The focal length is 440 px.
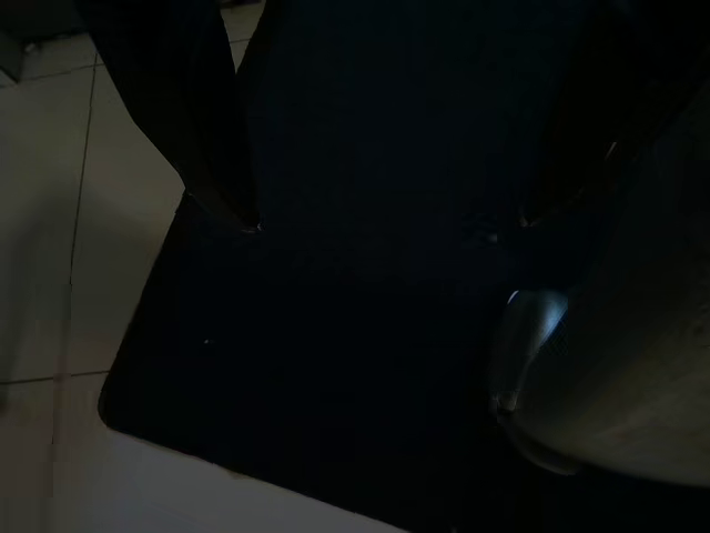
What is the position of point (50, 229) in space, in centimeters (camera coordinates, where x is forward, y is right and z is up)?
(80.0, -55.8, 8.8)

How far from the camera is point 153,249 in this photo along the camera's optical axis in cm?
75.5

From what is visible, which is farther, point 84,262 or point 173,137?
point 84,262

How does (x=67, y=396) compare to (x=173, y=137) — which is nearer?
(x=173, y=137)

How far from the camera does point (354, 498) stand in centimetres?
59.3

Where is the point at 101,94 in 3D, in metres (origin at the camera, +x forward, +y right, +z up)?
(0.865, -0.504, 0.361)

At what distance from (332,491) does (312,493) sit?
28mm

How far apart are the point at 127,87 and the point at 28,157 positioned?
39.70 inches

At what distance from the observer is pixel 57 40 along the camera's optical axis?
922 millimetres

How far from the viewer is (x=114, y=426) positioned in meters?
0.664

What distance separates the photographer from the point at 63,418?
688mm

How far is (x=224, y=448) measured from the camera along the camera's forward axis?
631 millimetres

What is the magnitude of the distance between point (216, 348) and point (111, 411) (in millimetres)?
189

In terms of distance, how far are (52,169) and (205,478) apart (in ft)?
2.113

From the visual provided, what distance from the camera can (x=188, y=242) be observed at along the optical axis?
2.425 ft

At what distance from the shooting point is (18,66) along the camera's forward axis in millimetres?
921

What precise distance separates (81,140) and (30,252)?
0.231 metres

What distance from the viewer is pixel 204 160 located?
0.250ft

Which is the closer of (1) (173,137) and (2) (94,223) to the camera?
(1) (173,137)

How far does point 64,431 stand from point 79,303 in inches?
8.07

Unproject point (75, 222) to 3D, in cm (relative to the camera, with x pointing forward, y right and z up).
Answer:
(79.6, -50.9, 10.0)
